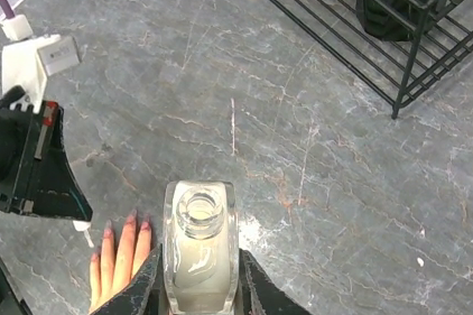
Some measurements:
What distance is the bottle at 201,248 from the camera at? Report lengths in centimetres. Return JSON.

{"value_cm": 12.5}

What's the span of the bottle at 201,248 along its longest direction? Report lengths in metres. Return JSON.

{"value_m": 0.039}

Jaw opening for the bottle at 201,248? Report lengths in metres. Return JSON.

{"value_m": 0.022}

